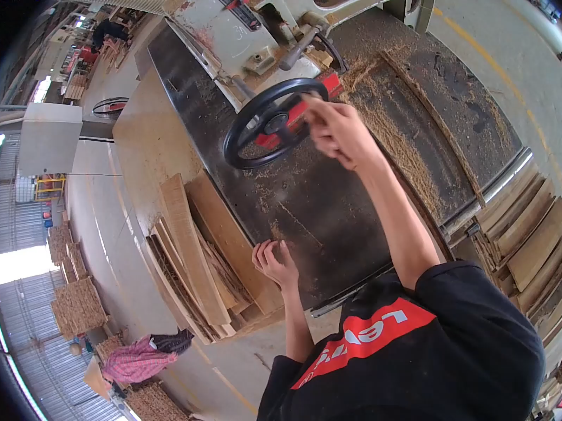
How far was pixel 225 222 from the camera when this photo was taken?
2.229ft

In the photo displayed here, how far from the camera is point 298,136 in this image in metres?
0.459

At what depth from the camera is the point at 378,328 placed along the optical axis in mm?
240

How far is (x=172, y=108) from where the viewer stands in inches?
30.69

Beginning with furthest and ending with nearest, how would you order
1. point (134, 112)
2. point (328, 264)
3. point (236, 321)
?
1. point (134, 112)
2. point (236, 321)
3. point (328, 264)

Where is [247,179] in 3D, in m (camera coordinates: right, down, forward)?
(-0.099, -0.092, 0.641)

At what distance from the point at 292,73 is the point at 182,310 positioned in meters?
0.886

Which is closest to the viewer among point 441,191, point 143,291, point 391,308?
point 391,308

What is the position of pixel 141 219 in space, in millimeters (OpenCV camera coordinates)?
(-703, 36, 920)

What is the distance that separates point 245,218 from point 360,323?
1.499 ft

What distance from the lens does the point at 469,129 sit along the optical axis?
380 mm

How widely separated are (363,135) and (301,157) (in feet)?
1.020

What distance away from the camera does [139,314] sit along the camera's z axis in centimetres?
243.4

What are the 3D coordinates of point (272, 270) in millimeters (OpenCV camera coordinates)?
(-22, 159, 555)

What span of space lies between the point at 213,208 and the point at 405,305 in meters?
0.616

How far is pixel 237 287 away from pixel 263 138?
46.0 centimetres

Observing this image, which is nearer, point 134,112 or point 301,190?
point 301,190

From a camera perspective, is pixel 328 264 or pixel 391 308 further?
pixel 328 264

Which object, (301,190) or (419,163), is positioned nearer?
(419,163)

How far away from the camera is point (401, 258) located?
0.303m

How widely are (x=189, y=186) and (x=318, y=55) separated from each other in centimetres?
61.5

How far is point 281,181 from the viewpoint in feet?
1.976

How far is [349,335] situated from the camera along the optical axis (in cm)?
25.8
